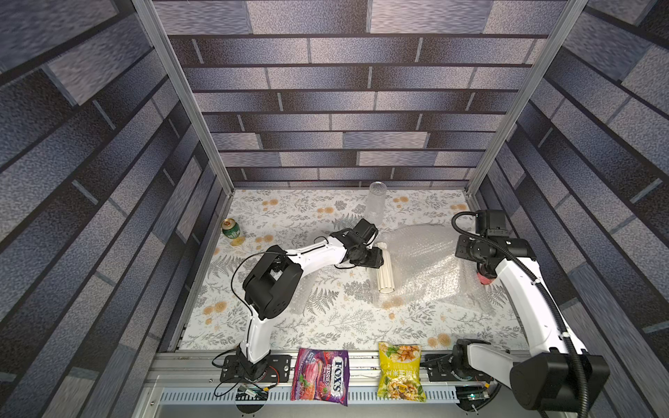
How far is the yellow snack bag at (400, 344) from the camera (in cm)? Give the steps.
Edge pixels: (378, 342), (421, 345)
Real size ~ 12.9 cm
Apparent size = sqrt((421 - 378)**2 + (345 - 342)**2) = 43 px
Focal length ~ 250 px
Depth = focal length * real size / apparent size = 250 * 12.9 / 43 = 75.0 cm
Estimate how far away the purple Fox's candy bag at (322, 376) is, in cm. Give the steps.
Edge pixels: (293, 373), (350, 378)
Real size ~ 16.4 cm
Apparent size = sqrt((350 - 293)**2 + (378 - 373)**2) = 57 px
Depth = focal length * real size / apparent size = 250 * 16.4 / 57 = 71.9 cm
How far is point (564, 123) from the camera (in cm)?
74.9
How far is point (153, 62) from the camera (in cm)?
76.0
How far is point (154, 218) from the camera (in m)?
0.77
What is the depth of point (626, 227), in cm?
59.0
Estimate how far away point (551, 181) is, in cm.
79.7
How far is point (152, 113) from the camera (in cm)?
75.7
